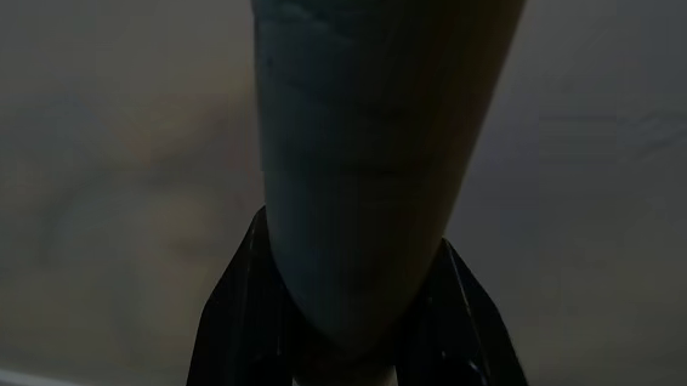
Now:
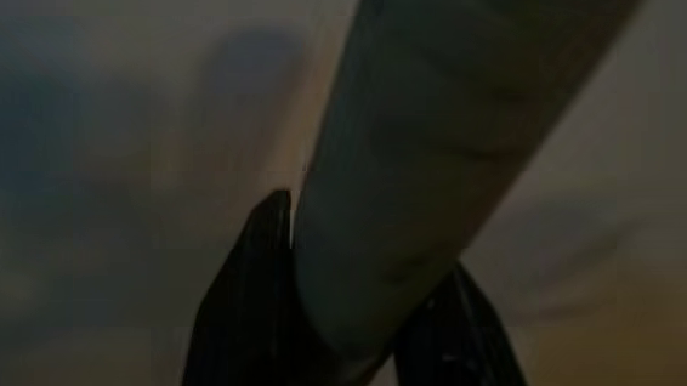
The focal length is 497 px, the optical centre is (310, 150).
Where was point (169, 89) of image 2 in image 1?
out of view
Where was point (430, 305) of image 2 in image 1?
on the gripper
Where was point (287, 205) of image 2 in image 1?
on the gripper
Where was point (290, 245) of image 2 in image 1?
on the gripper
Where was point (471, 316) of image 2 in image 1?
on the gripper
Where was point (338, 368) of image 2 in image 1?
on the gripper
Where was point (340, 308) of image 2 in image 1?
on the gripper
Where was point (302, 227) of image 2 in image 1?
on the gripper
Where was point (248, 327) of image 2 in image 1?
on the gripper
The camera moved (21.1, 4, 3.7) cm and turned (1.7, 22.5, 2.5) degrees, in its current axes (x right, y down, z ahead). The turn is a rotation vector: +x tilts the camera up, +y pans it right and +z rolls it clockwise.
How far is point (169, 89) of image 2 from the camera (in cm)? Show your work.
Same point in image 1: out of view, so can't triangulate
Estimated depth ≈ 18.3 cm
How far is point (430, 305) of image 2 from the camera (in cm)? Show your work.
Same point in image 1: it moves with the camera, so can't triangulate
Estimated depth ≈ 7.0 cm
